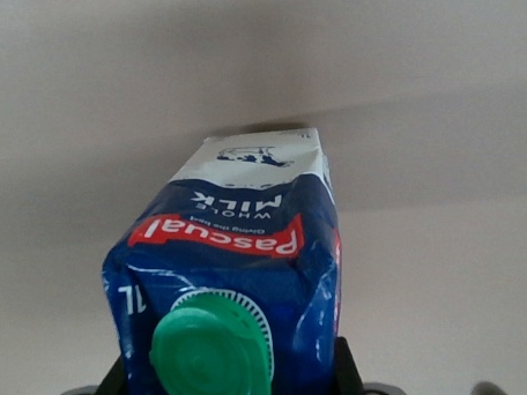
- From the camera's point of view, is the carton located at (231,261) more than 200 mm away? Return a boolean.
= False
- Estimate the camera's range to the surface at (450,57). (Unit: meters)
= 0.277
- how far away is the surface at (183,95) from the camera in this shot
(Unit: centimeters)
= 30.9
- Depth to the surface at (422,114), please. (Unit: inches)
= 11.7
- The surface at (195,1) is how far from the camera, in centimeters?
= 28.0
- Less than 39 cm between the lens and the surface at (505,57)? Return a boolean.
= True
